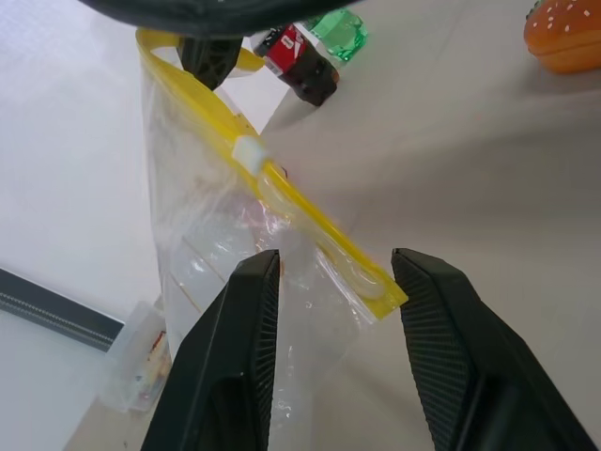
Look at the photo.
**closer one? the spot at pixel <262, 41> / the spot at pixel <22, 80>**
That would be the spot at pixel <262, 41>.

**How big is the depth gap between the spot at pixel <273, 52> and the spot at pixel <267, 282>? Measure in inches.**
By about 14.1 inches.

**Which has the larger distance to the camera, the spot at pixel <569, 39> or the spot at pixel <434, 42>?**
The spot at pixel <434, 42> is the more distant one.

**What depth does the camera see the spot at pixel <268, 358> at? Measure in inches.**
2.8 inches or so.

